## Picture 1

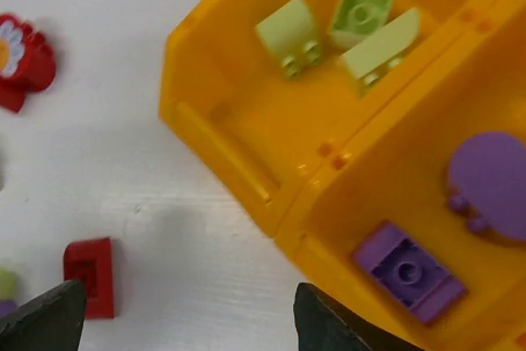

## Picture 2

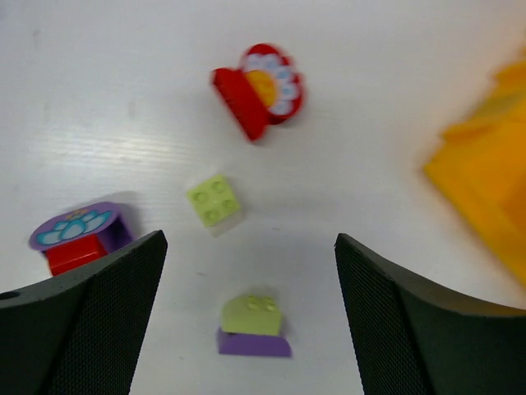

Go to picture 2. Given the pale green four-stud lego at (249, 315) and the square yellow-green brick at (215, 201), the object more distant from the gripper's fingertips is the pale green four-stud lego.
